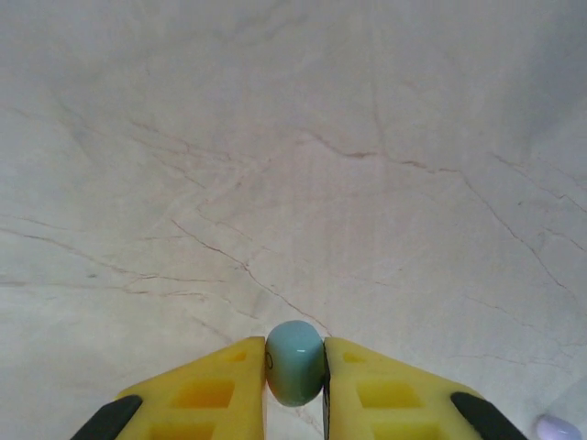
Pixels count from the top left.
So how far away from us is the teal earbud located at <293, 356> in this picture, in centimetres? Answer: In camera coordinates, the teal earbud located at <293, 356> has a depth of 8.0 centimetres.
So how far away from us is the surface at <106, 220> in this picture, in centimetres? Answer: In camera coordinates, the surface at <106, 220> has a depth of 10.8 centimetres.
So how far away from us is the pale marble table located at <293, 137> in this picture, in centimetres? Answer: In camera coordinates, the pale marble table located at <293, 137> has a depth of 12.1 centimetres.
